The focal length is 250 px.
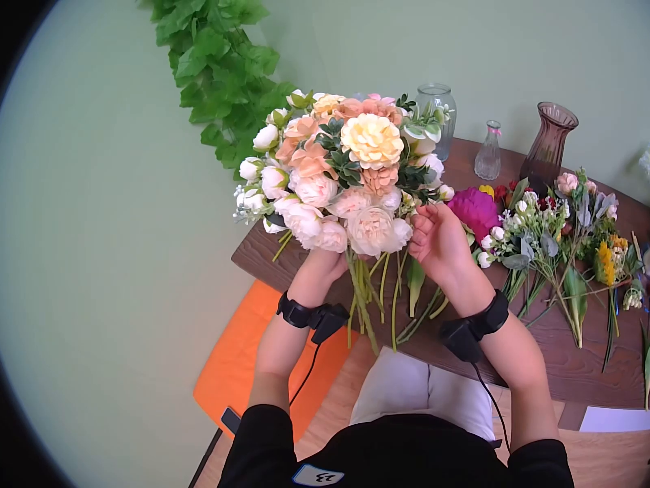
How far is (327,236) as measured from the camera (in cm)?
22.4

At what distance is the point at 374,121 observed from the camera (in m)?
0.156

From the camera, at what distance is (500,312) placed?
0.745ft

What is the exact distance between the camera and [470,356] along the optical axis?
0.253 m

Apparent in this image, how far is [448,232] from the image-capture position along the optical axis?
25.7cm

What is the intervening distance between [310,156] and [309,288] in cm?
17.9

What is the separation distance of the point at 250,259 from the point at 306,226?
0.432 metres

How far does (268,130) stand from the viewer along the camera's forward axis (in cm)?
23.2

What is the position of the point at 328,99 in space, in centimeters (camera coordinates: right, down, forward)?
(0.0, -15.4, 23.6)

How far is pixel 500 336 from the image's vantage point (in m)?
0.228

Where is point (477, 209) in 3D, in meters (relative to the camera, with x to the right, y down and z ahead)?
(0.267, -0.059, 0.377)

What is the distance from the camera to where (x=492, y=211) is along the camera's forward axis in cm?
37.3

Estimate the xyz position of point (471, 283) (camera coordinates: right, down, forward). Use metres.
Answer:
(0.159, 0.045, 0.237)

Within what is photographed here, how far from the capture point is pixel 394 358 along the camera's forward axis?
54.4 centimetres

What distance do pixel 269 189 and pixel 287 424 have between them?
1.005 ft

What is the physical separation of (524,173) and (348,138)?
20.89 inches

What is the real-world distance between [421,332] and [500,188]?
35.3 cm

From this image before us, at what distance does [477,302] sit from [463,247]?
65mm
